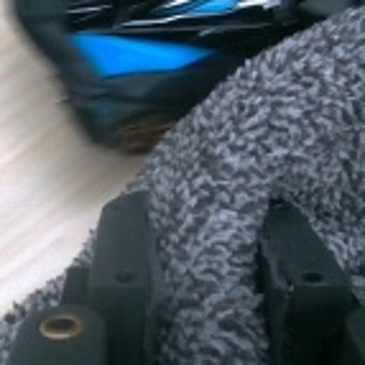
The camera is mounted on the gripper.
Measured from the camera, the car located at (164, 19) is fourteen centimetres away.
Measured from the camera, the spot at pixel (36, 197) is fourteen centimetres away.
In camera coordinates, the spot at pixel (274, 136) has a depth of nine centimetres.
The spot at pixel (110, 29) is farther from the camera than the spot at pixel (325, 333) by six centimetres.
